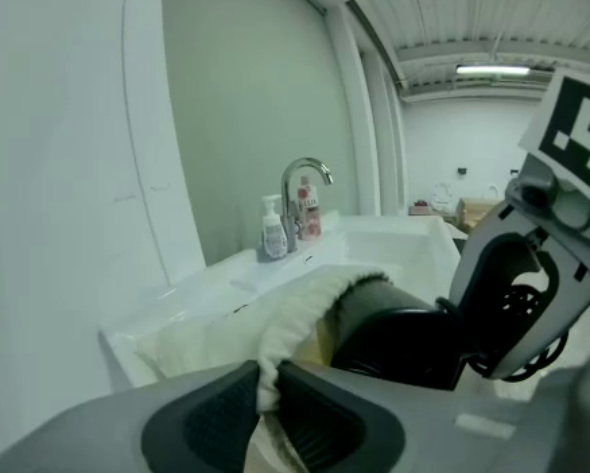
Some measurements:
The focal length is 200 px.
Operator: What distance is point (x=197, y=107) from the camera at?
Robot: The depth is 56.1 centimeters.
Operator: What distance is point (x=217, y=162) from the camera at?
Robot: The depth is 63.4 centimeters.
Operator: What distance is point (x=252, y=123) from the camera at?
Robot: The depth is 76.5 centimeters.
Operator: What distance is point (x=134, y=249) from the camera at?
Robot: The depth is 30.3 centimeters.
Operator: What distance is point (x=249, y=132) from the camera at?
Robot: The depth is 75.4 centimeters.
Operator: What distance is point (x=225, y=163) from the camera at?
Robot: The depth is 66.3 centimeters.
